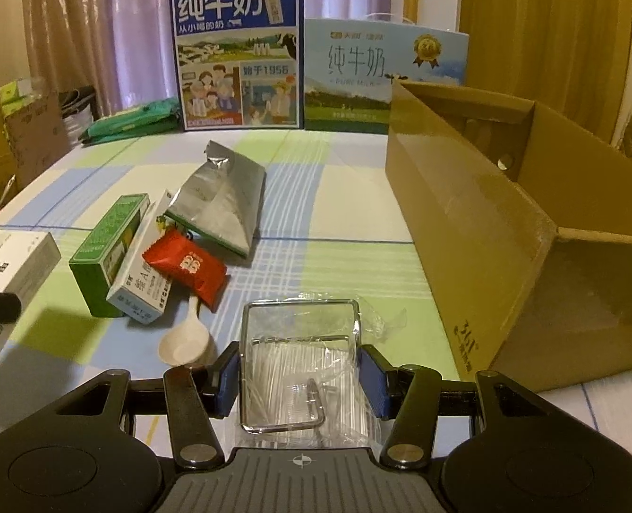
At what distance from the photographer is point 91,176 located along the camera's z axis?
0.465 m

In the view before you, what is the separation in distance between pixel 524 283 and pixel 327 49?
506 mm

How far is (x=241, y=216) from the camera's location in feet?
1.051

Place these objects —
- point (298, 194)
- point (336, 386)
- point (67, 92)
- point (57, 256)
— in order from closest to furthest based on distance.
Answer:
point (336, 386) → point (57, 256) → point (298, 194) → point (67, 92)

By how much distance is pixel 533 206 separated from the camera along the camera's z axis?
134 millimetres

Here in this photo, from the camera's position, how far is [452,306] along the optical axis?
0.235 metres

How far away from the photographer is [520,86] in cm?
62.1

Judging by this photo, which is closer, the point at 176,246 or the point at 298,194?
the point at 176,246

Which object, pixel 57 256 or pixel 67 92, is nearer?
pixel 57 256

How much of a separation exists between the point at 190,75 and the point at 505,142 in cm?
51.7

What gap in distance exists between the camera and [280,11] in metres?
0.466

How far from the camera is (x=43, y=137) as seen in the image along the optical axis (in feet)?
3.230

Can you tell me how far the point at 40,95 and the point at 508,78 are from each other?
158.1cm

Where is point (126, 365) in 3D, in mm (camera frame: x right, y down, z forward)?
(-133, 76, 216)

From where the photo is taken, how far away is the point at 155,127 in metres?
0.593

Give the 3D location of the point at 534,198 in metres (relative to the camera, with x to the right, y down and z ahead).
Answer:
(0.305, -0.081, 0.420)

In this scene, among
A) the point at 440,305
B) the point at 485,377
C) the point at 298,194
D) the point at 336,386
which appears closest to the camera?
the point at 485,377

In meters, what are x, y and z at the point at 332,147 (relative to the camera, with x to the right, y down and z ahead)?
(0.026, -0.168, 0.530)

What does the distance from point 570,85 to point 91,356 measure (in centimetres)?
98.1

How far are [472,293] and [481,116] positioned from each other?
30.9cm

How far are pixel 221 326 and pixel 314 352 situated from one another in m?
0.134

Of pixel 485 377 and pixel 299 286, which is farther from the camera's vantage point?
pixel 299 286

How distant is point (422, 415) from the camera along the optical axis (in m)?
0.070
